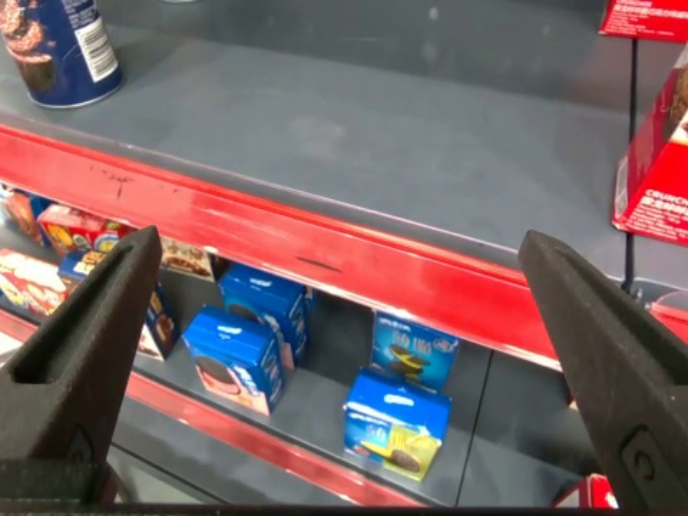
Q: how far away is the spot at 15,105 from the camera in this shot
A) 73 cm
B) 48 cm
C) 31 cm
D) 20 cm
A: C
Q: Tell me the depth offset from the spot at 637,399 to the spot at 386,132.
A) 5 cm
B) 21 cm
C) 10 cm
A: B
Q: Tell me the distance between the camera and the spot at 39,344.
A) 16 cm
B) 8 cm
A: B
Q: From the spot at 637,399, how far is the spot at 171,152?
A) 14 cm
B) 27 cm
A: B
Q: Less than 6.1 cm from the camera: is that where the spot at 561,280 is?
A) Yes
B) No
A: B
